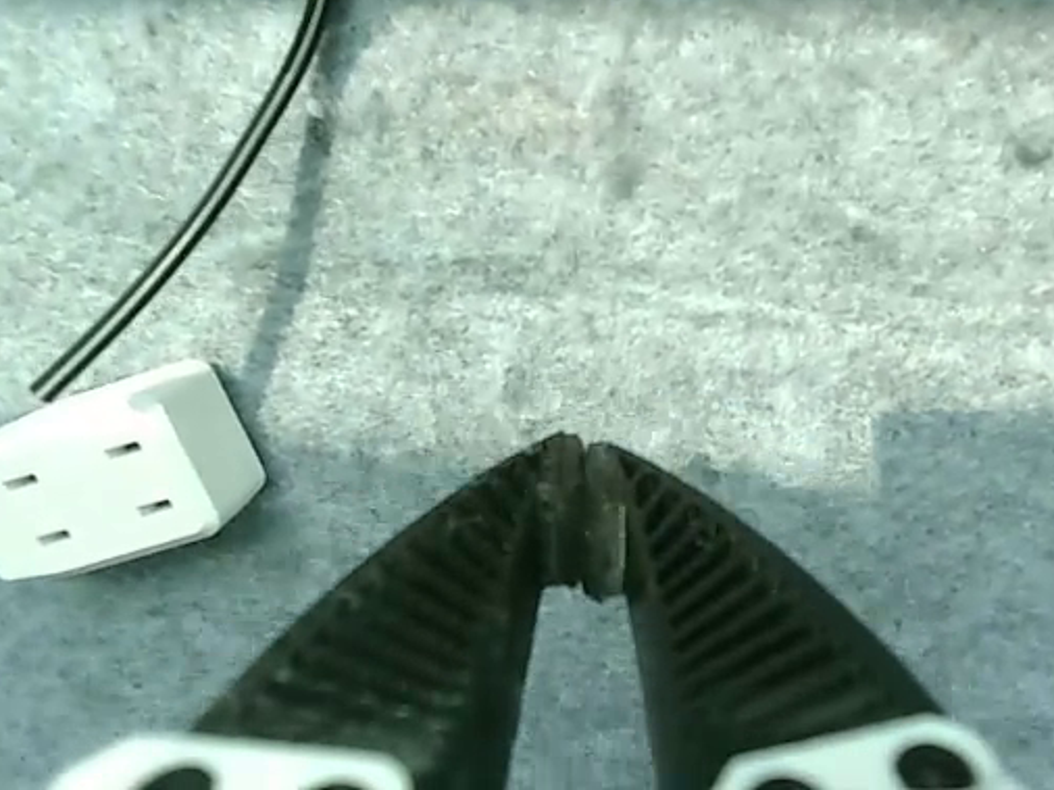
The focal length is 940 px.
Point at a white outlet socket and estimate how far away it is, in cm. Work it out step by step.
Pixel: (105, 465)
Endpoints: (81, 391), (134, 556)
Size in pixels = √((134 - 81)² + (556 - 391)²) = 173 px
Real size ≈ 3.1 cm
Distance = focal length × real size / size in pixels = 940 × 3.1 / 173 = 16.8 cm
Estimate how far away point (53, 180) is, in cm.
17.6
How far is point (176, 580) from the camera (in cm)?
19.4
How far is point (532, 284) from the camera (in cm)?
17.6
